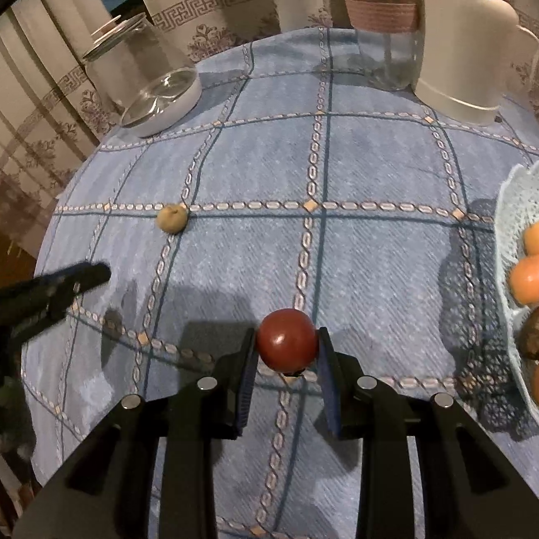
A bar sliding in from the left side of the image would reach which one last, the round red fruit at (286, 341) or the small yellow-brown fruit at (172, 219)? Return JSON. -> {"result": "the round red fruit"}
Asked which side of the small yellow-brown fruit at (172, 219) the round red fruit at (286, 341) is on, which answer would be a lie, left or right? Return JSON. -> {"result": "left"}
